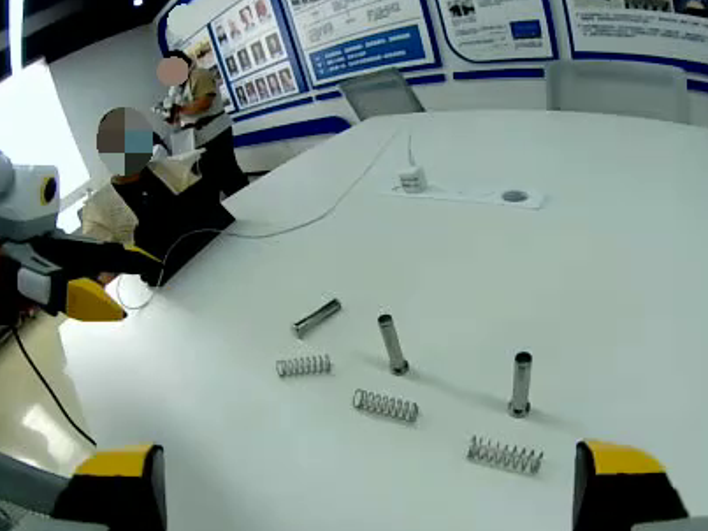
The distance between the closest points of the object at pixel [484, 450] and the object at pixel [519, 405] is 1.0 inches.
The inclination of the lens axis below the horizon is 31 degrees.
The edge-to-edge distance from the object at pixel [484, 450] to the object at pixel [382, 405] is 2.0 inches.
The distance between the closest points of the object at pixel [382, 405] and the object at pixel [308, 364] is 1.7 inches.
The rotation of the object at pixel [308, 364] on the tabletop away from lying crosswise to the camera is 3 degrees.
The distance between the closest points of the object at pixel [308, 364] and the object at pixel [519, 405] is 6.3 inches.
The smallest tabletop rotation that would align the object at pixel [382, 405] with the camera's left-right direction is 27 degrees.
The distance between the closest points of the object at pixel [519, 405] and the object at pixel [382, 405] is 2.7 inches.
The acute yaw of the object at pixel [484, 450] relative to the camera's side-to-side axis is 28 degrees.
